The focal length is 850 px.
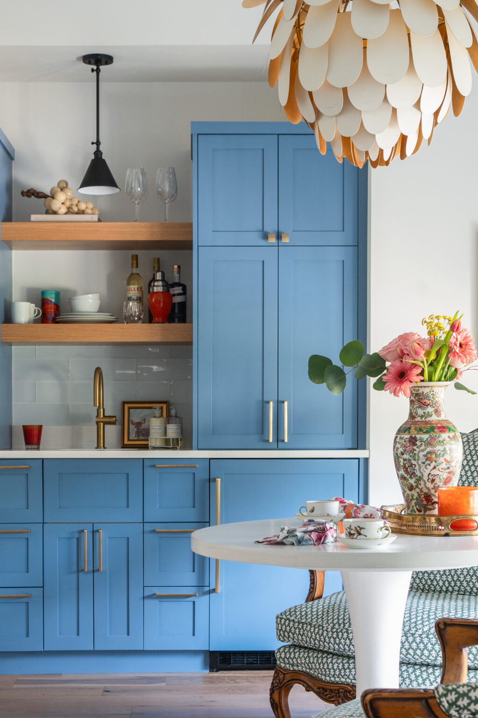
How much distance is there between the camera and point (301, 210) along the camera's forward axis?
3902 mm

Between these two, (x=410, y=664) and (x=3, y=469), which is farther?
(x=3, y=469)

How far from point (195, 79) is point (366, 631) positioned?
9.79 feet

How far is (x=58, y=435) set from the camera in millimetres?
4176

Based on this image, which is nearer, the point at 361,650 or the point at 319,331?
the point at 361,650

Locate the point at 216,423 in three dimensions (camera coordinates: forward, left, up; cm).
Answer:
(381, 10, -29)

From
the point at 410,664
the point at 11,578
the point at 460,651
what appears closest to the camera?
the point at 460,651

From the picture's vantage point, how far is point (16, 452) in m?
3.65

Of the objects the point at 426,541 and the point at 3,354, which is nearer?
the point at 426,541

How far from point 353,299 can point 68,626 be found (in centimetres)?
192

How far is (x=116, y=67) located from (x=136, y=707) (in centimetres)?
286

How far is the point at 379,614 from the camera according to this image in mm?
2167

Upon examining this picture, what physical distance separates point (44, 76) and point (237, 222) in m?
1.23

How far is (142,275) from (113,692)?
199 cm

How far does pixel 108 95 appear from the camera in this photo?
432 centimetres

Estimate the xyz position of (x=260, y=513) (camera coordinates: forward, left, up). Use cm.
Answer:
(375, -9, -68)

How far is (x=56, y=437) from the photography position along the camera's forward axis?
417 cm

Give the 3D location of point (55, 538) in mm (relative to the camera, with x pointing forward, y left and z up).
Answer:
(3663, 805, -789)

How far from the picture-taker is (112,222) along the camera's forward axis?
156 inches

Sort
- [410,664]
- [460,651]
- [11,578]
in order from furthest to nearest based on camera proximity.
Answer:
[11,578] → [410,664] → [460,651]

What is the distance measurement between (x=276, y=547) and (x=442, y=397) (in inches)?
27.7

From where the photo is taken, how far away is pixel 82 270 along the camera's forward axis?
14.0 feet

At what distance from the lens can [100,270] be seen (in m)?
4.27
